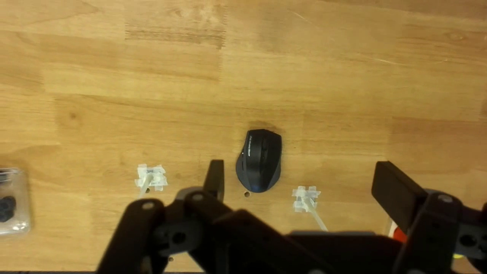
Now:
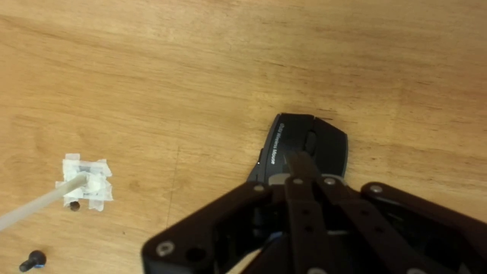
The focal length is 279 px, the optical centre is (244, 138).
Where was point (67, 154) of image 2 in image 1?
[139, 165]
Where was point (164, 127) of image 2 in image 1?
[190, 145]
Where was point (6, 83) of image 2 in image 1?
[98, 131]
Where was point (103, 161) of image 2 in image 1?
[159, 166]
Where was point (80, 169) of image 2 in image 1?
[148, 171]
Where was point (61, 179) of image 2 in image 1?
[138, 178]
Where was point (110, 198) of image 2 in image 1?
[166, 184]
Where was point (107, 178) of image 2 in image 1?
[163, 174]
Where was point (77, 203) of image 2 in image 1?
[148, 188]
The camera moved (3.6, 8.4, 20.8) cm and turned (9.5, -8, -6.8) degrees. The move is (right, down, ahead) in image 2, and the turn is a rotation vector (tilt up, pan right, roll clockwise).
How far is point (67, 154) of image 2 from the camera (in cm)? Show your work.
Match in image 1: (139, 165)
Lens distortion: small
Without the rotation = (139, 165) rotated by (-9.5, 8, 6.8) degrees = (174, 200)
Parallax in x = 174 - 67 = 107 px
Pixels from centre = 174 - 244 = -70 px
Depth = (focal length * move right - pixels from centre * move ahead) / parallax = (279 * 3.6 - (-70) * 20.8) / 107 = (1004.4 - (-1456)) / 107 = 2460.4 / 107 = 23.0 cm
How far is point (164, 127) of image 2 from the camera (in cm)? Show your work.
Match in image 1: (190, 145)
Lens distortion: small
Without the rotation = (190, 145) rotated by (-9.5, 8, 6.8) degrees = (226, 187)
Parallax in x = 226 - 164 = 62 px
Pixels from centre = 226 - 244 = -18 px
Depth = (focal length * move right - pixels from centre * move ahead) / parallax = (279 * 3.6 - (-18) * 20.8) / 62 = (1004.4 - (-374.4)) / 62 = 1378.8 / 62 = 22.2 cm
